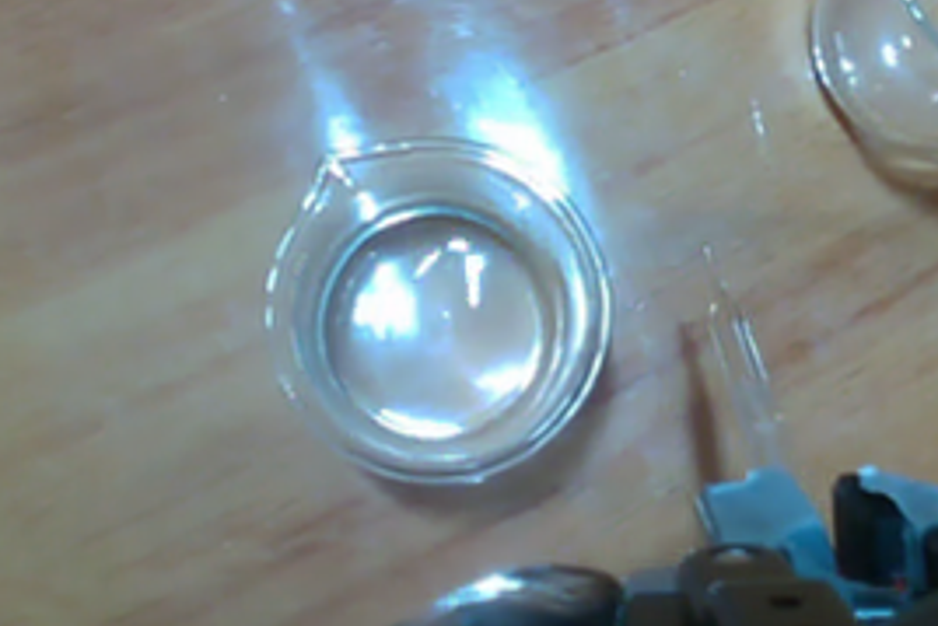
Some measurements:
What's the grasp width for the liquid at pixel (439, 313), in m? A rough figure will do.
About 0.05 m
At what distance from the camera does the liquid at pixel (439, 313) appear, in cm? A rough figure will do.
About 41 cm
